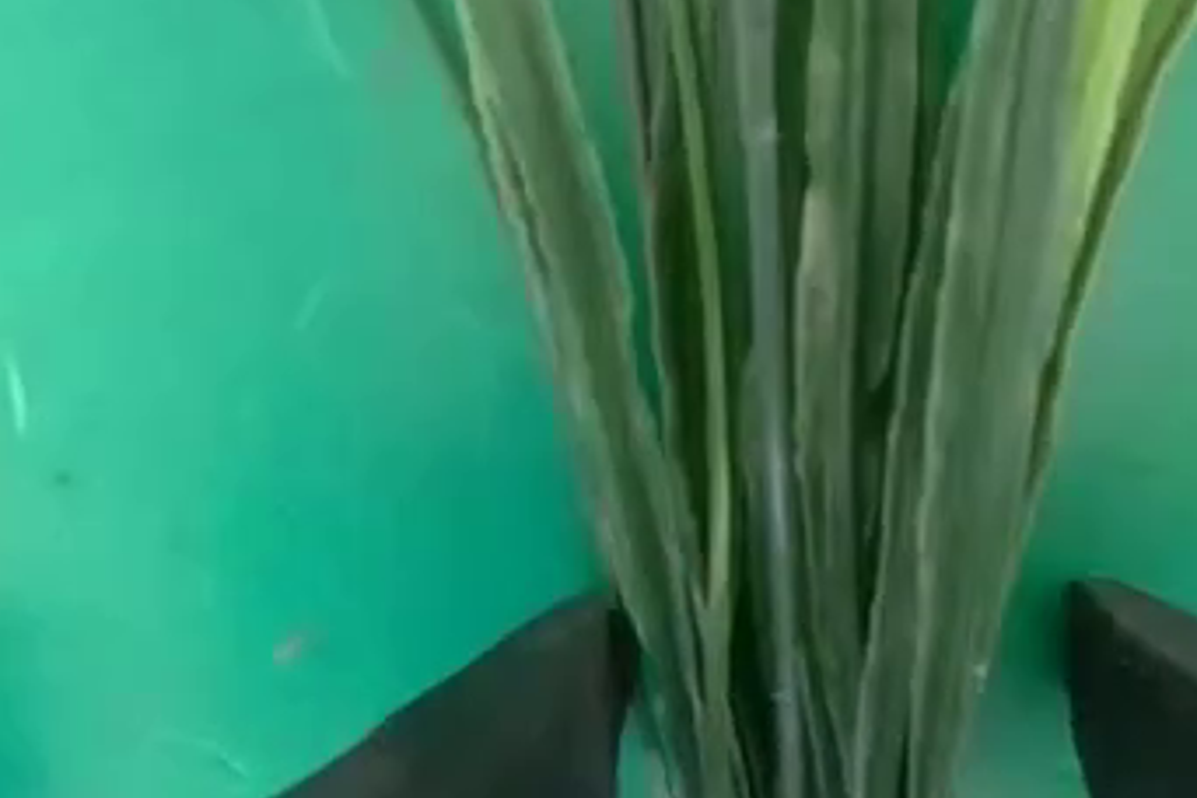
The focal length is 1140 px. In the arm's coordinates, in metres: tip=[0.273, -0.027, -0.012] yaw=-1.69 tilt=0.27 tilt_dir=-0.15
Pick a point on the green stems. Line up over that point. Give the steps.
Green stems: pixel (810, 456)
Where the gripper would land: (827, 639)
Gap right in the image ~ -0.003 m
Gap up in the image ~ 0.019 m
Image right, in the arm's axes = (cos(yaw), sin(yaw)) = (cos(-1.69), sin(-1.69)) = (-0.119, -0.993)
Image up, in the arm's axes = (-sin(yaw), cos(yaw)) = (0.993, -0.119)
Move = gap right * image right + gap up * image up = -0.003 * (-0.119, -0.993) + 0.019 * (0.993, -0.119) = (0.019, 0.001) m
Target = tip + move = (0.273, -0.027) + (0.019, 0.001) = (0.292, -0.026) m
Distance to move = sqrt(0.019**2 + 0.001**2) = 0.019 m
Lined up before the move (within 0.02 m)? 0.019 < 0.02, so yes
